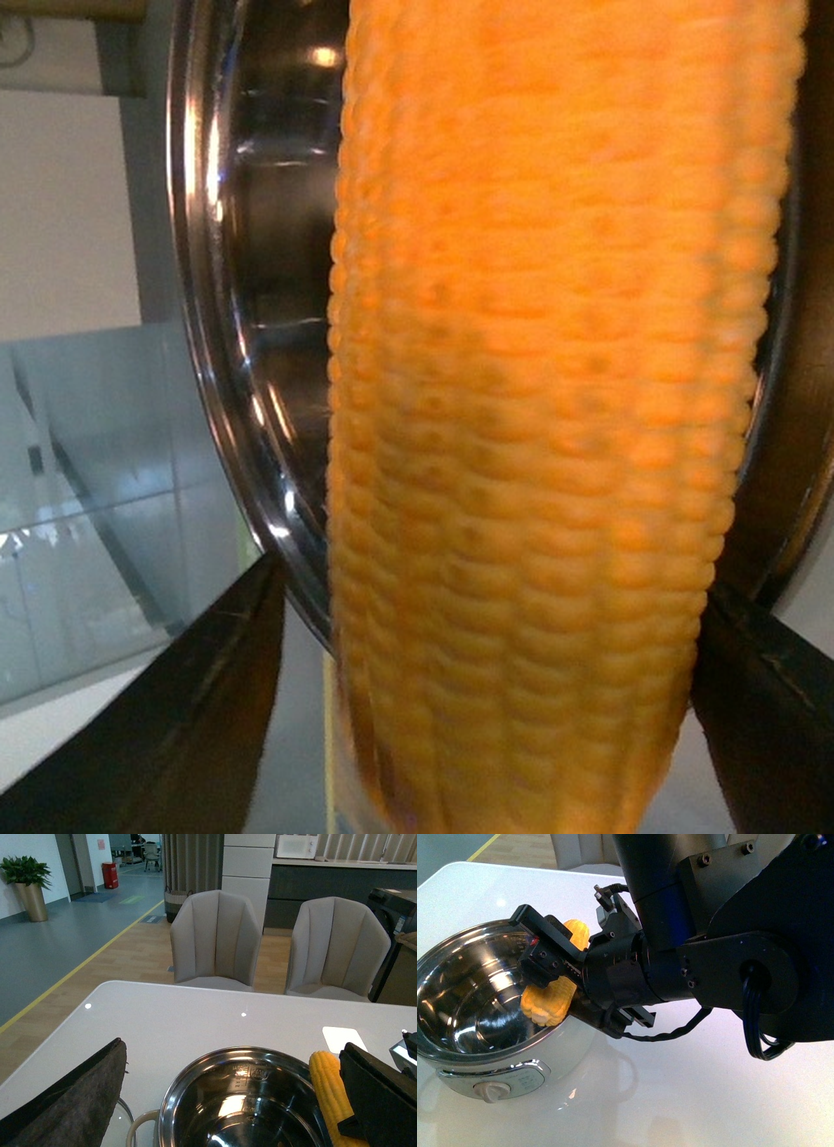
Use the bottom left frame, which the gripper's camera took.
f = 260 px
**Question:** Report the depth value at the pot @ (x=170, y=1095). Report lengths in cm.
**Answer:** 33.4 centimetres

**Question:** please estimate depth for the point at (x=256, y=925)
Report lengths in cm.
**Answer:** 130.6 centimetres

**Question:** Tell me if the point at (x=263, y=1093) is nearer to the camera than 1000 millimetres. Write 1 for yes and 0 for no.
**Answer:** 1

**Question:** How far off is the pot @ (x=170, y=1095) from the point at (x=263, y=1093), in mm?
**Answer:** 149 millimetres

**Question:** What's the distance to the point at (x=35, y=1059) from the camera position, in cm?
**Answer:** 57.2 centimetres

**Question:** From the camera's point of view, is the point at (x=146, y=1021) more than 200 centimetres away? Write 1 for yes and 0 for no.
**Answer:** 0

